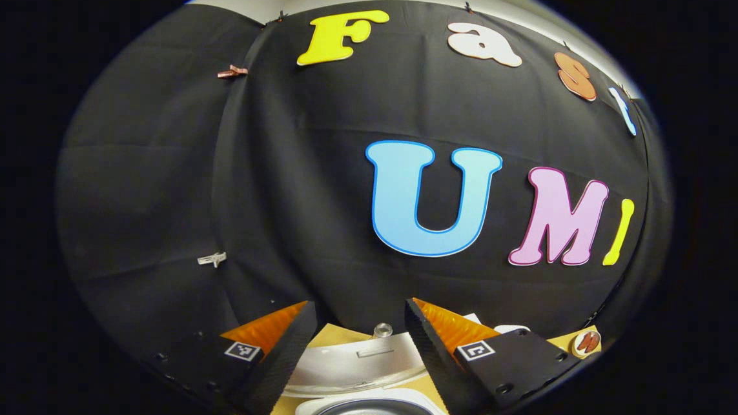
> Could you estimate how far the spot at pixel x=251, y=159 is from the camera? Reply in plain English.
54.1 centimetres or so.
> How far is the spot at pixel x=349, y=93 from where the picture was taken? Reply in plain English.
47.4 centimetres or so.
> For this image, determine the depth of the spot at pixel x=434, y=152. Reply in plain English.
Somewhere near 45.4 centimetres.
> How far away does the spot at pixel x=190, y=275 sit from the point where this was shot? Reply in plain English.
Somewhere near 43.3 centimetres.
> Does the spot at pixel x=220, y=234 lie beyond 30 centimetres of the camera?
yes
> Estimate how far from the lens the spot at pixel x=521, y=268 is. Reply in plain English.
I'd estimate 43.3 centimetres.
> Based on this photo, what's the distance between the spot at pixel x=251, y=159 and the spot at pixel x=220, y=234? Reply in plain English.
30.1 centimetres
